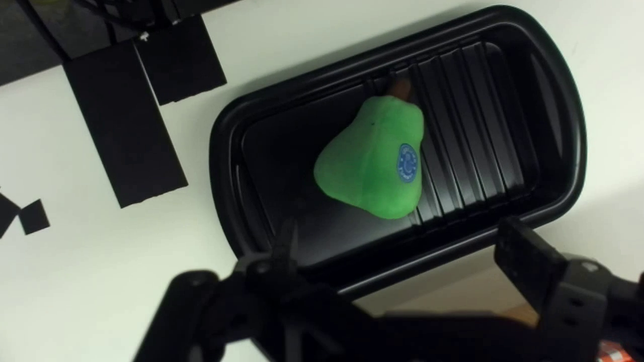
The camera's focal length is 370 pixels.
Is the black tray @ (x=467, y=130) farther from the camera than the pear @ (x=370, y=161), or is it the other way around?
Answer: In terms of distance to the camera, between the black tray @ (x=467, y=130) and the pear @ (x=370, y=161) the larger belongs to the black tray.
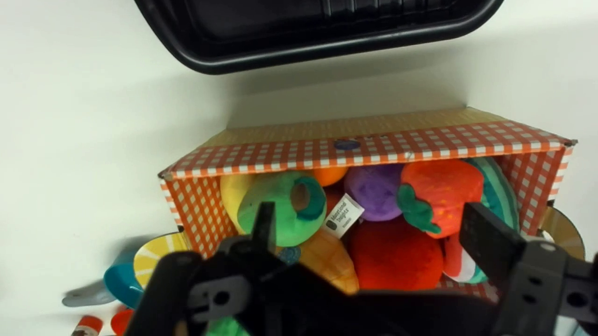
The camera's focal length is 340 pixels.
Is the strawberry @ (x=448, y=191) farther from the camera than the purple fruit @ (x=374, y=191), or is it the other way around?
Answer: In terms of distance to the camera, between the strawberry @ (x=448, y=191) and the purple fruit @ (x=374, y=191) the larger belongs to the purple fruit.
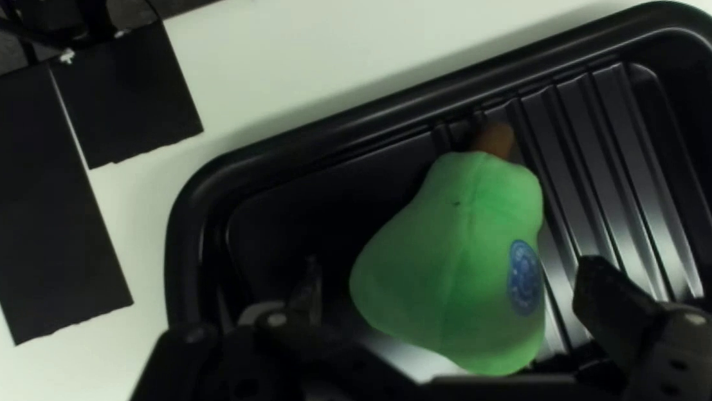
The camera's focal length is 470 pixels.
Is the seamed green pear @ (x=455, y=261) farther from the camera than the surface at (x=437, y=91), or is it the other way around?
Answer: In terms of distance to the camera, between the seamed green pear @ (x=455, y=261) and the surface at (x=437, y=91) the larger belongs to the surface at (x=437, y=91).
